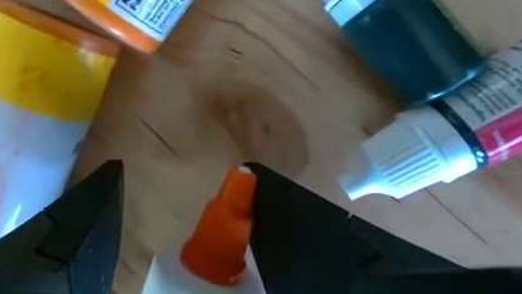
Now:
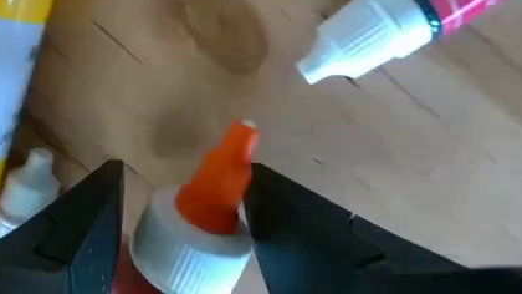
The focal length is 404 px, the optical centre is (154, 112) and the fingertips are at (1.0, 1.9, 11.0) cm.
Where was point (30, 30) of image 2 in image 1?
[77, 127]
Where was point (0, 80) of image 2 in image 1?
[44, 170]
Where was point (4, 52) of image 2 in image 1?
[50, 146]
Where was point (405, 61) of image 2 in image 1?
[453, 186]
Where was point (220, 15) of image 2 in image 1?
[262, 122]
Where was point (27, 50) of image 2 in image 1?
[73, 144]
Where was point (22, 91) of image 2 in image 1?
[64, 181]
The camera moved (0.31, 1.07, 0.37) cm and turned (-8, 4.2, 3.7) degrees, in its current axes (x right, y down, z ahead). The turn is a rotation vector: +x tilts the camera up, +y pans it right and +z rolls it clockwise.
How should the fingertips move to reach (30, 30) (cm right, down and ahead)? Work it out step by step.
Same point in image 1: (77, 127)
Lens distortion: small
With the camera's turn undone = (77, 127) rotated by (8, -4.2, -3.7) degrees = (45, 76)
Parallax in y = 76 − 30 = 46 px
Pixels from centre = 76 − 112 = -36 px
Depth = (focal length × move down − pixels from centre × move ahead) / parallax = (404 × 1.07 − (-36) × 0.37) / 46 = (432.28 − (-13.32)) / 46 = 445.6 / 46 = 9.7 cm
Right of the camera = (x − centre x) × depth / focal length = (30 − 154) × 9.7 / 404 = -3.0 cm
Down from the camera = (y − centre y) × depth / focal length = (30 − 112) × 9.7 / 404 = -2.0 cm
Offset = (right, down, depth) − fingertips = (-3.0, -2.0, 9.7) − (1.0, 1.9, 11.0) = (-4.0, -3.9, -1.3) cm
Between the fingers? no
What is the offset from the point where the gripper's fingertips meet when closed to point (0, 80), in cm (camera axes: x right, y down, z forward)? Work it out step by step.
Same point in image 1: (44, 170)
Lens distortion: small
With the camera's turn undone = (44, 170) rotated by (8, -4.2, -3.7) degrees = (15, 122)
Parallax in y = 122 − 80 = 42 px
Pixels from centre = 122 − 112 = 10 px
Depth = (focal length × move down − pixels from centre × move ahead) / parallax = (404 × 1.07 − 10 × 0.37) / 42 = (432.28 − 3.7) / 42 = 428.58 / 42 = 10.2 cm
Right of the camera = (x − centre x) × depth / focal length = (0 − 154) × 10.2 / 404 = -3.9 cm
Down from the camera = (y − centre y) × depth / focal length = (80 − 112) × 10.2 / 404 = -0.8 cm
Offset = (right, down, depth) − fingertips = (-3.9, -0.8, 10.2) − (1.0, 1.9, 11.0) = (-4.9, -2.7, -0.8) cm
Between the fingers? no
